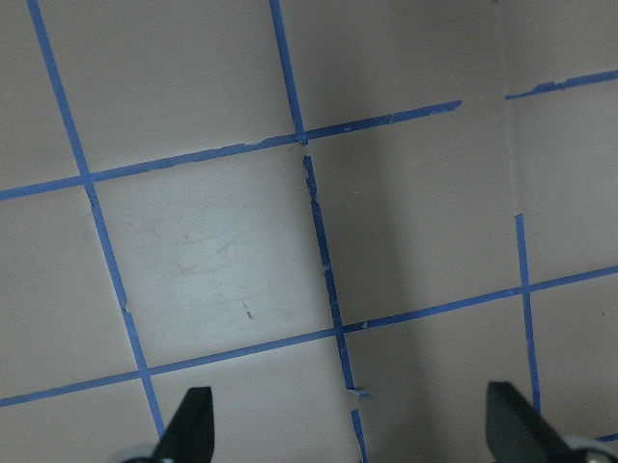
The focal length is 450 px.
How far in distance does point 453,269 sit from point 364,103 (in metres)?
0.227

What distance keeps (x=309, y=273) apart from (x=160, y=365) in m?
0.212

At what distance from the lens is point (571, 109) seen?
522 millimetres

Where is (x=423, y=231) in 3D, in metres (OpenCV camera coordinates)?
(0.134, -0.002, 0.536)

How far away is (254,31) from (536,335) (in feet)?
1.652

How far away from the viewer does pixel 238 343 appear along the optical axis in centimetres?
54.5

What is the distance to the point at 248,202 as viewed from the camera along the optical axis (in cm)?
51.0

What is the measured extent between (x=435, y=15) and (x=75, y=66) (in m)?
0.385

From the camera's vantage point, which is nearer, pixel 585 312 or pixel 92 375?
pixel 92 375

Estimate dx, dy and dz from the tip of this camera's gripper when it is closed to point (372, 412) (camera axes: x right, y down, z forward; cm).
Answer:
(6.6, 17.5, 41.9)

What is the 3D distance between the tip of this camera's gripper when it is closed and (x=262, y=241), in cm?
37.1

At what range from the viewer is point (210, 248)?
51.7 cm

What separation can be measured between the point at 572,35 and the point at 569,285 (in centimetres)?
29.9

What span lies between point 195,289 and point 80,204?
0.158 meters

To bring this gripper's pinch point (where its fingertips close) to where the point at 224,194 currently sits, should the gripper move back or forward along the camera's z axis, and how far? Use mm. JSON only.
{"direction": "forward", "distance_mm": 346}

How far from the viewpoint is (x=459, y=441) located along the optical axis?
0.600m

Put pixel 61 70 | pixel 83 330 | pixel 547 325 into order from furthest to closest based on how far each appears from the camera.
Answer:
pixel 547 325, pixel 83 330, pixel 61 70

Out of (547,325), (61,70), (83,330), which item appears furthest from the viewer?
(547,325)

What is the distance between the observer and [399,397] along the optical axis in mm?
579

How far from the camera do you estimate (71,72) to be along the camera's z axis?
0.466m

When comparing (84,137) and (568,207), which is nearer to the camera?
(84,137)

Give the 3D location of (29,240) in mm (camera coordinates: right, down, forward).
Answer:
(-314, 8, 498)

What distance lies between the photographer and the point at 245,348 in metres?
0.547

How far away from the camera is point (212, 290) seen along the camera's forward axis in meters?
0.528

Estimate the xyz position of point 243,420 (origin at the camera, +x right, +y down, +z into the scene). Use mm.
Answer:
(-86, 236, 566)

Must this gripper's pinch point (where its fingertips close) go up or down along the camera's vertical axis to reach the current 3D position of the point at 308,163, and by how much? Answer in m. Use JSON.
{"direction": "up", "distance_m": 0.137}

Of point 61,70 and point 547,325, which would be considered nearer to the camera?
point 61,70
